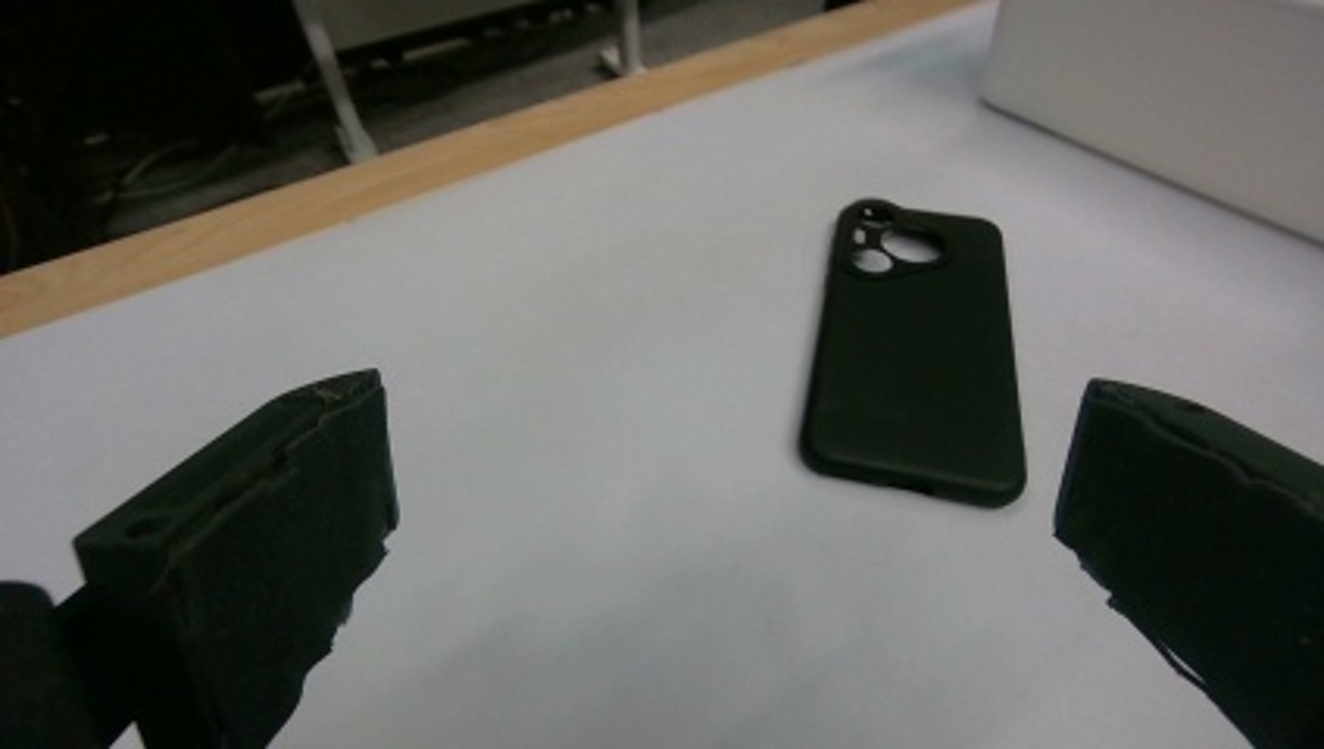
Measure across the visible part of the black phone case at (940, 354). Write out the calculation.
Physical size ≈ 7.4 cm
Edges: (820, 334), (1011, 366)
Size in pixels = √((1011 − 820)² + (366 − 334)²) = 194 px
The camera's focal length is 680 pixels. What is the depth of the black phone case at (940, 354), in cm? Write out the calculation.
Distance from the camera = focal length × physical size ÷ size in pixels = 680 × 7.4 ÷ 194 = 25.9 cm
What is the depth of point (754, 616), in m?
0.21
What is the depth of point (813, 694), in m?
0.19
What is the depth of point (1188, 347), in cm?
28.0
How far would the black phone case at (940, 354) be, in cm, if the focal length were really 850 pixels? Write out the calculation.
Distance from the camera = focal length × physical size ÷ size in pixels = 850 × 7.4 ÷ 194 = 32.4 cm
